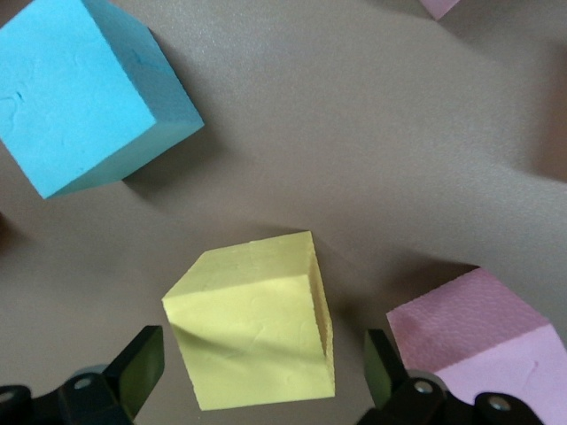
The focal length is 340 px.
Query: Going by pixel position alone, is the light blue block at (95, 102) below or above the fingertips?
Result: Above
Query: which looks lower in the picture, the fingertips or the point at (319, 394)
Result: The point at (319, 394)
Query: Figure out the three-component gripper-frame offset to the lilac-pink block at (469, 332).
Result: 93 mm right, then 11 mm up, then 10 mm back
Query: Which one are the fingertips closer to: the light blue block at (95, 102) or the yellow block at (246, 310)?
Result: The yellow block
